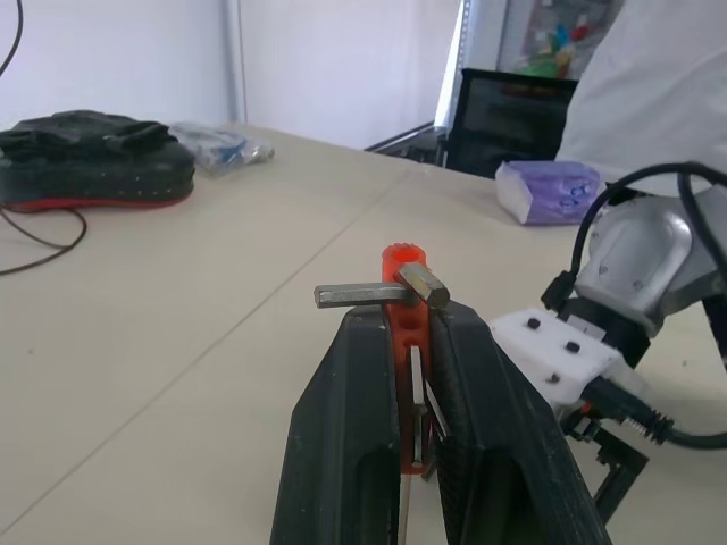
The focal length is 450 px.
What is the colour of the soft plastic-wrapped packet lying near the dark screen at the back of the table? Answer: The packet is purple and white.
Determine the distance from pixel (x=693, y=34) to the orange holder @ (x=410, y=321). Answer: Around 708 millimetres.
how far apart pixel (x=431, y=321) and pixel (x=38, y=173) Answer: Roughly 574 millimetres in a straight line.
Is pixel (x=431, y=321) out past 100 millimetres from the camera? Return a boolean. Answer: False
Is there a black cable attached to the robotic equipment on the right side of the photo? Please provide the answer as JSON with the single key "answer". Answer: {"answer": "yes"}
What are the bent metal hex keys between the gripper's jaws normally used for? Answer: They are normally used for tightening and loosening screws or bolts that have hexagonal sockets.
